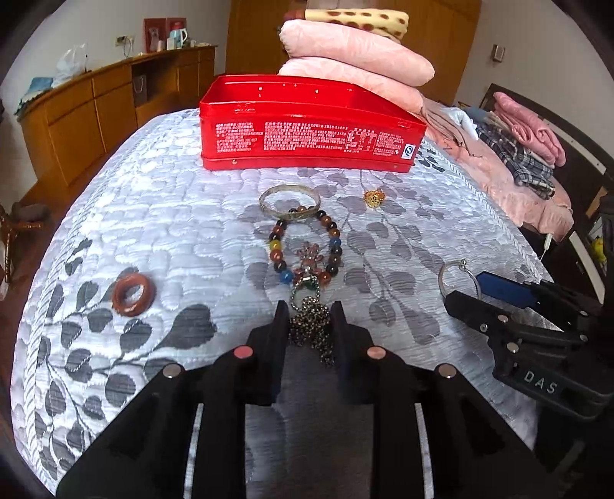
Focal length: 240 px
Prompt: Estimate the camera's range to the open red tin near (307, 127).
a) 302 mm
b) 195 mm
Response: b

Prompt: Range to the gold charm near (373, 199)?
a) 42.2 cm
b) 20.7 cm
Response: b

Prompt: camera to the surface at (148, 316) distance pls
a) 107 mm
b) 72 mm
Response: a

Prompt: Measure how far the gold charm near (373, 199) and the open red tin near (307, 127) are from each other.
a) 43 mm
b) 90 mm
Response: b

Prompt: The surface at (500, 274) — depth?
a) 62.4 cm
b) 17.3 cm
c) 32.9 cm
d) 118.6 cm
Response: b

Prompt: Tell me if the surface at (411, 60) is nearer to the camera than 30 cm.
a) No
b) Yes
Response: a

